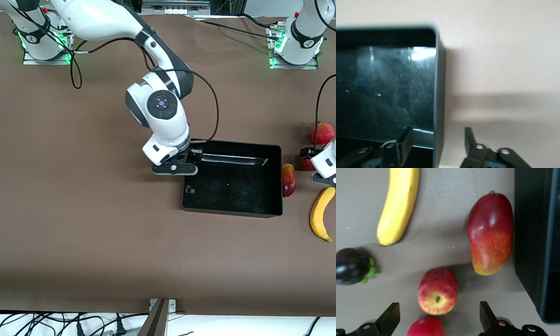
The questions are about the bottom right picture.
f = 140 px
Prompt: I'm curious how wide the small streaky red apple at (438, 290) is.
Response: ~2.4 inches

